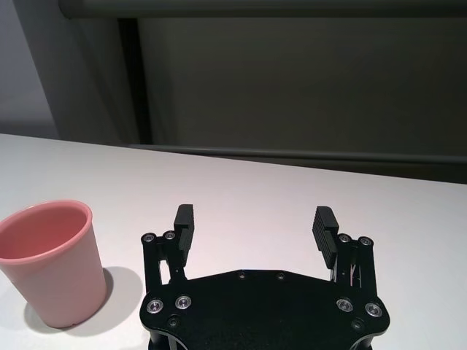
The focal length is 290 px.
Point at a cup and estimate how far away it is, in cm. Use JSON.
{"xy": [50, 259], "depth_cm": 18.8}
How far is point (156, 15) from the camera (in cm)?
61.7
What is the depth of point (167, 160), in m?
0.48
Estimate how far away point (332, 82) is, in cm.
83.9
